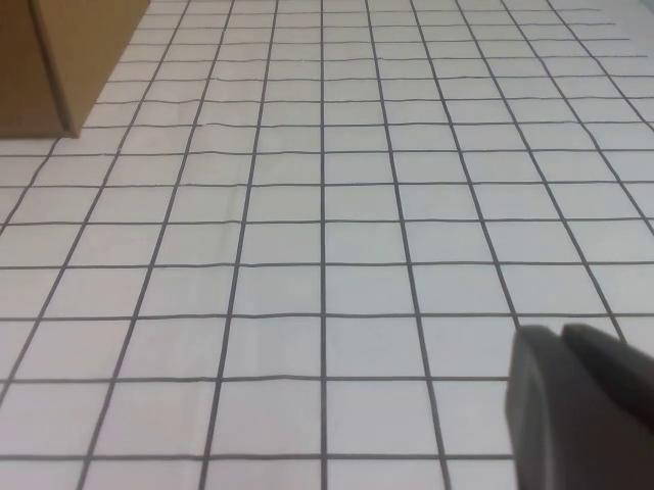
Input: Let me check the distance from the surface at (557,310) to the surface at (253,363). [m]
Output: 0.153 m
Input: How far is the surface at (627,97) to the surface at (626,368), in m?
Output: 0.462 m
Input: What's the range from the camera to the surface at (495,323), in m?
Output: 0.305 m
